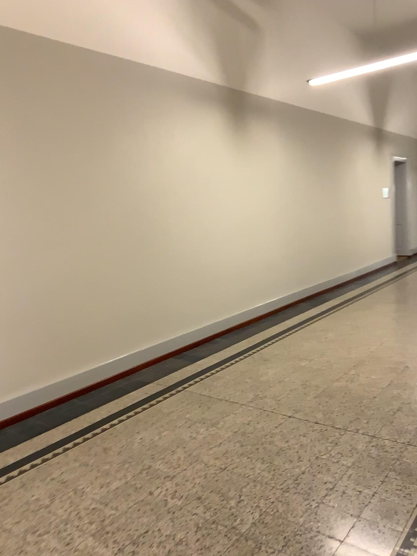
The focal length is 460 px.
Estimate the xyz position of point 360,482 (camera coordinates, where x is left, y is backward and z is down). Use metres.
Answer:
(-0.80, -2.47, 1.09)

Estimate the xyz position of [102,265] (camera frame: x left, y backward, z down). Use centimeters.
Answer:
(99, -428, -10)

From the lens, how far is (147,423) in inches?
134

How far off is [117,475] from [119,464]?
0.39 feet

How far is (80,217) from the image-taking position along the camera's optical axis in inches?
161

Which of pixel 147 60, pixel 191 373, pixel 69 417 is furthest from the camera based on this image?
pixel 147 60

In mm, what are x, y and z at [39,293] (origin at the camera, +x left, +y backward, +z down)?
(1378, -3764, 136)

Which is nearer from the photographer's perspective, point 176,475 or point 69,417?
point 176,475

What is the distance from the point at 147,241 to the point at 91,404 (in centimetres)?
172

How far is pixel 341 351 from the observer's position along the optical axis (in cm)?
465

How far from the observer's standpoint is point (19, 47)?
11.8ft

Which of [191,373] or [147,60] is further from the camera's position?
[147,60]

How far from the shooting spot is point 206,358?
4.77 m

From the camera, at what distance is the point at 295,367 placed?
4332mm

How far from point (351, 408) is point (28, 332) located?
2.54 meters

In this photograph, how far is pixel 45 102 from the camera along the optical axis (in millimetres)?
3783

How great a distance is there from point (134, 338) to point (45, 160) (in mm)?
1862

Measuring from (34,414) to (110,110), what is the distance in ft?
9.04

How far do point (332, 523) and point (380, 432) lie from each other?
0.97m

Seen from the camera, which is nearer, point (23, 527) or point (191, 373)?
point (23, 527)

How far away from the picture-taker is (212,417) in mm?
3420

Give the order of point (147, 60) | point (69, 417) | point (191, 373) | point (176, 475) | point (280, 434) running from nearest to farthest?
point (176, 475) < point (280, 434) < point (69, 417) < point (191, 373) < point (147, 60)

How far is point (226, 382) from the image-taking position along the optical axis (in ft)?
13.4
